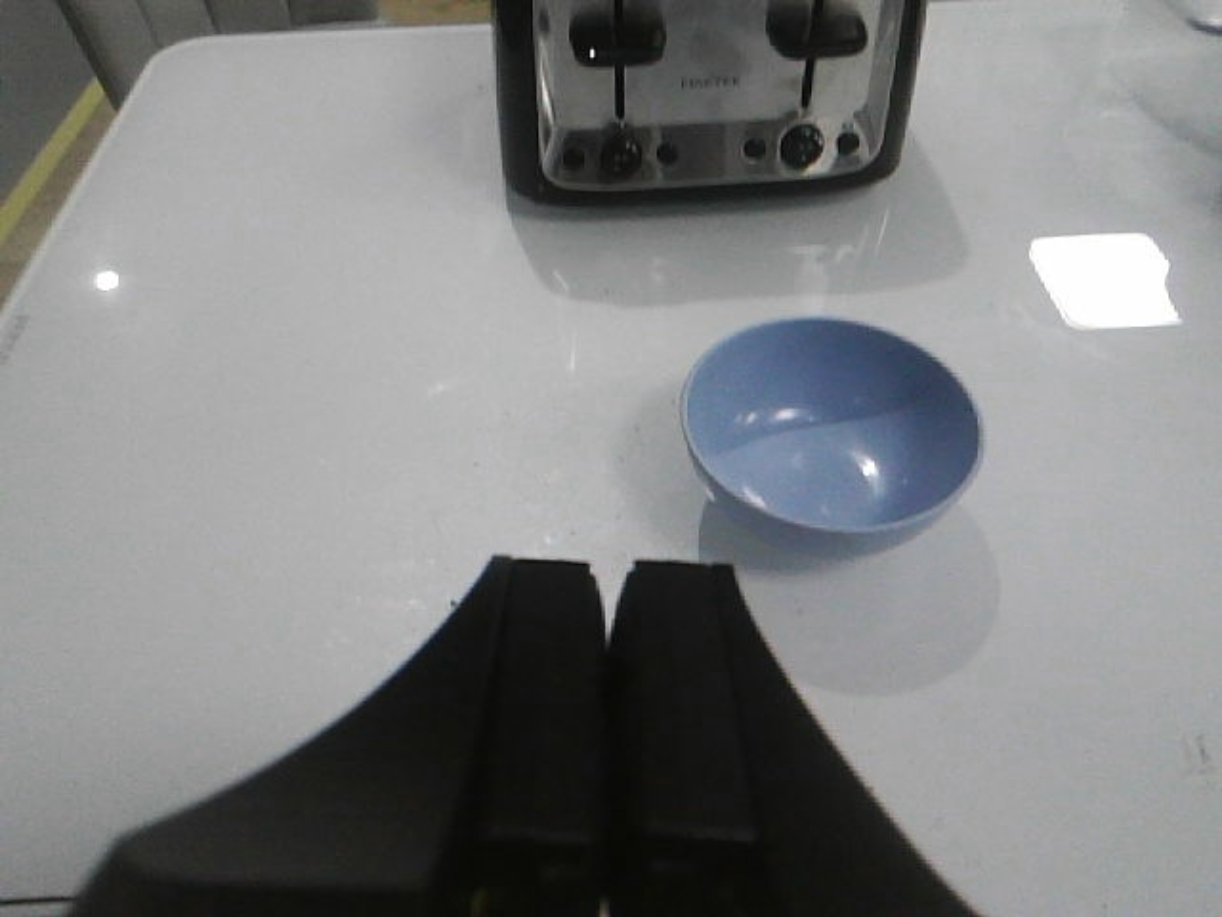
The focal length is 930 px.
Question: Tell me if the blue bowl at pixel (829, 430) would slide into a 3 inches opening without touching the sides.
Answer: No

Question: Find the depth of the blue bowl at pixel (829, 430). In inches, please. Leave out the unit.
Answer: 19.0

